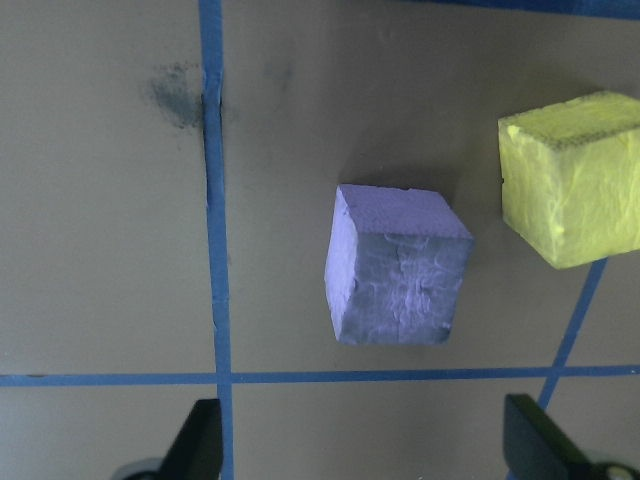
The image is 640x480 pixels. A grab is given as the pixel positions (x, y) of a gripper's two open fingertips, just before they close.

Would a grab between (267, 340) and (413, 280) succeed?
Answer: No

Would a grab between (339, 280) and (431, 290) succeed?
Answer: No

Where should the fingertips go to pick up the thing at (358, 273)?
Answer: [[313, 286], [470, 221]]

